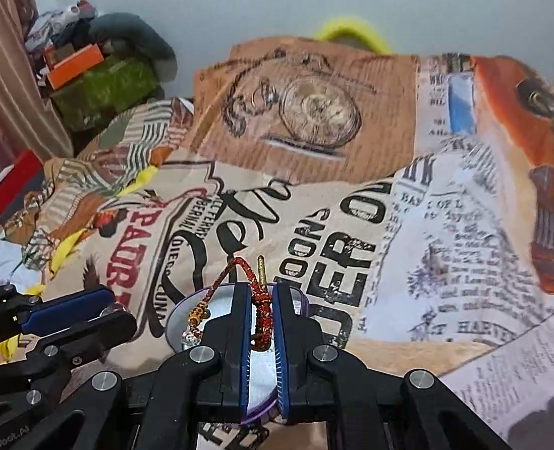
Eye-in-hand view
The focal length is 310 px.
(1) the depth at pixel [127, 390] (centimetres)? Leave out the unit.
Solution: 6.5
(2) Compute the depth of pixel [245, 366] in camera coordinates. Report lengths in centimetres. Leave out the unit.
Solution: 7.7
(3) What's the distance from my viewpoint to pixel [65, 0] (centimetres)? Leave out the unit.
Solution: 122.3
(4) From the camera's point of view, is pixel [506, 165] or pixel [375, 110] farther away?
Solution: pixel [375, 110]
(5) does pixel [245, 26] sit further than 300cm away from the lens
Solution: Nope.
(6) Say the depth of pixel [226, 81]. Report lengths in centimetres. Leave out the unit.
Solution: 47.9
